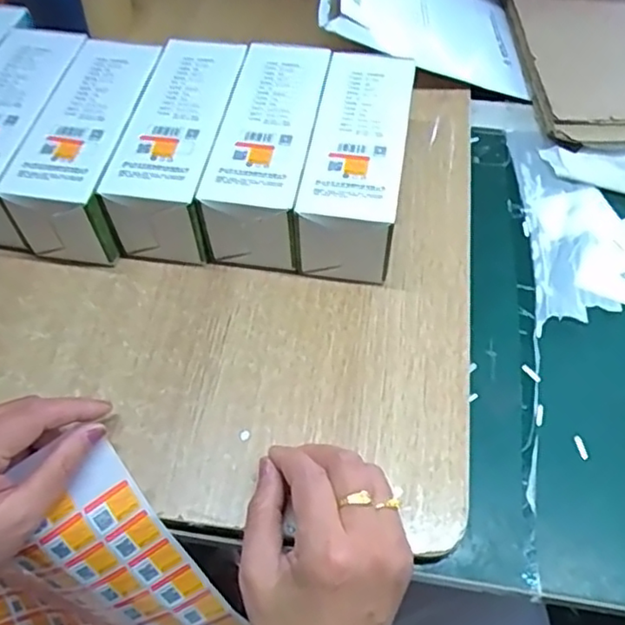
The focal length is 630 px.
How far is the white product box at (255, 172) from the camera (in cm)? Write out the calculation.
Edge pixels: (278, 44), (241, 265)
Real size: about 17.6 cm
Apparent size = sqrt((278 - 241)^2 + (265 - 44)^2) = 224 px
Distance from the camera = focal length * real size / apparent size = 630 * 17.6 / 224 = 49.5 cm
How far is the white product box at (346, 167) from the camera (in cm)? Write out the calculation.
Edge pixels: (368, 54), (335, 279)
Real size: about 17.7 cm
Apparent size = sqrt((368 - 335)^2 + (279 - 54)^2) = 227 px
Distance from the camera = focal length * real size / apparent size = 630 * 17.7 / 227 = 49.1 cm
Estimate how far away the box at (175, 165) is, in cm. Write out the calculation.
Edge pixels: (186, 41), (144, 258)
Real size: about 17.2 cm
Apparent size = sqrt((186 - 144)^2 + (258 - 41)^2) = 221 px
Distance from the camera = focal length * real size / apparent size = 630 * 17.2 / 221 = 49.0 cm
